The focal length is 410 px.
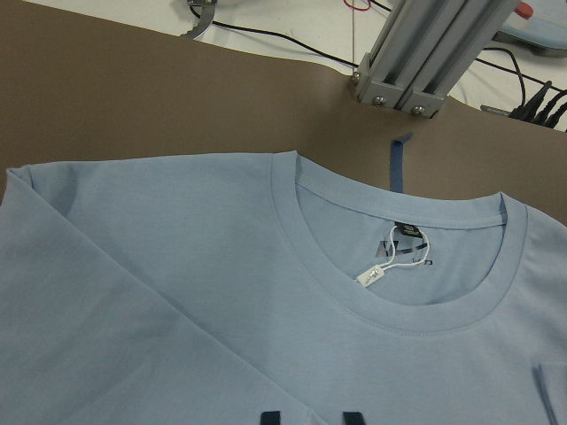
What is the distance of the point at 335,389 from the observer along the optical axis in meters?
0.221

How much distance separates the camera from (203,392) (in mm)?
205

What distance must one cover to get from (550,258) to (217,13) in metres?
0.436

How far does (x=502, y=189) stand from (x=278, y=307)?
205 mm

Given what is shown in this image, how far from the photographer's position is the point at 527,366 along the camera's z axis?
0.252 m

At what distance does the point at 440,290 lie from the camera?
264mm

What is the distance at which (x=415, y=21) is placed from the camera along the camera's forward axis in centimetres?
26.7

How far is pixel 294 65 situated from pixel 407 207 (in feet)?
0.473

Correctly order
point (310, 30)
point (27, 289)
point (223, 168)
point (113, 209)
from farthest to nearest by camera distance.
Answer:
point (310, 30) > point (223, 168) > point (113, 209) > point (27, 289)

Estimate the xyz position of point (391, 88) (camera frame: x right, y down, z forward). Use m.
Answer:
(0.080, -0.095, 0.308)

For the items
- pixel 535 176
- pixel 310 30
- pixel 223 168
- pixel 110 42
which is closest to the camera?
pixel 223 168

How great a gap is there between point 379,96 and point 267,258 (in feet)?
0.522

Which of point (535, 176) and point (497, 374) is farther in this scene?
point (535, 176)

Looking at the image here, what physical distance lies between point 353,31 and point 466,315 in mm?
416

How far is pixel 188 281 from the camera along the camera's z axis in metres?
0.231

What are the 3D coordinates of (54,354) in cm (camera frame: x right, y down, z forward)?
(-11.1, 6.8, 20.0)

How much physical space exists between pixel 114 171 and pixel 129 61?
95 mm

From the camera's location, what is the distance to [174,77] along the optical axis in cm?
29.9

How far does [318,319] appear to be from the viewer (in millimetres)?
237

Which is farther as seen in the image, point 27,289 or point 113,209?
point 113,209

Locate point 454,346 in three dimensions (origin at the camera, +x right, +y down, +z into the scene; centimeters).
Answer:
(10.3, 7.9, 24.7)

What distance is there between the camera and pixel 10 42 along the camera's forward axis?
28.1 centimetres

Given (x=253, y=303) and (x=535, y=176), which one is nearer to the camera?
(x=253, y=303)
